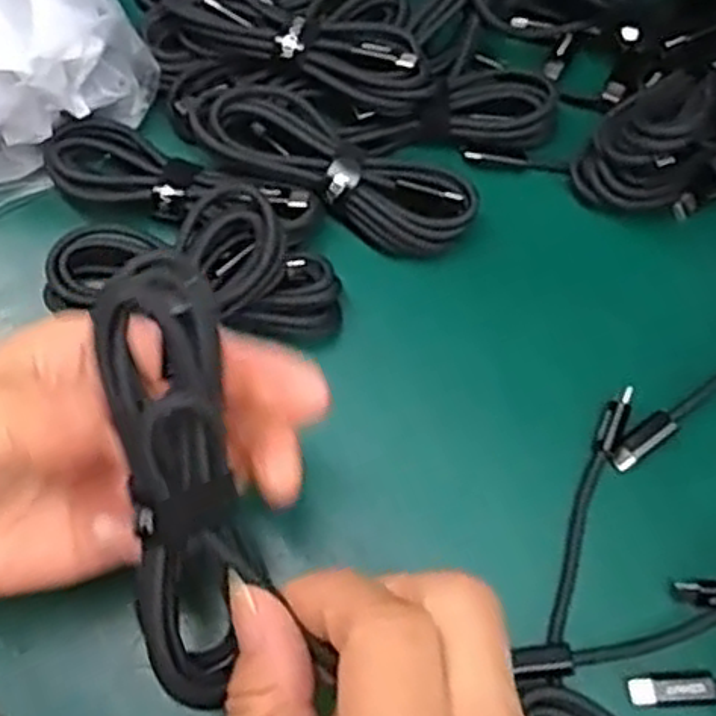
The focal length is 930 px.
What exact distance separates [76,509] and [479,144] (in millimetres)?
216

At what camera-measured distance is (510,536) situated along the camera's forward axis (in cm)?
37.1

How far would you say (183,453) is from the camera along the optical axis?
0.221 meters

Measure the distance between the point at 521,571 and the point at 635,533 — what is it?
0.144 feet

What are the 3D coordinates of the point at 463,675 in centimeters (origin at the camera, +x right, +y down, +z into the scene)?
(2.1, 6.4, 20.8)

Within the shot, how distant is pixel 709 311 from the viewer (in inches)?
15.08

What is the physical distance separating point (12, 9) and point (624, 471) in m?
0.276

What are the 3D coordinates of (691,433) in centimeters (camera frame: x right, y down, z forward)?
(11.8, 2.5, 35.5)

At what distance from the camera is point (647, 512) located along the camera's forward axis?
1.145 ft

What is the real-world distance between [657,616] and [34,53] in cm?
28.9

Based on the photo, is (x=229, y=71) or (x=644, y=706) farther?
(x=229, y=71)

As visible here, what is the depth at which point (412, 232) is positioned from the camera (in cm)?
36.4

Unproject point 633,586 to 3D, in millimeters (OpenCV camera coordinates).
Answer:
(92, 75, 341)

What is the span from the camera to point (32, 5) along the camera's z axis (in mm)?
314

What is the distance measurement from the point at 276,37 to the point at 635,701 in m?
0.266

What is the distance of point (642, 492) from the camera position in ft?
1.153

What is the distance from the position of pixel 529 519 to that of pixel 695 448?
65 millimetres

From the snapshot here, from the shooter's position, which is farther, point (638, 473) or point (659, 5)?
point (659, 5)

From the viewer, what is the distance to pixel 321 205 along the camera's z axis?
361 mm

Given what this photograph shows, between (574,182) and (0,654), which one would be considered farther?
(574,182)

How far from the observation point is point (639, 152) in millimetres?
355
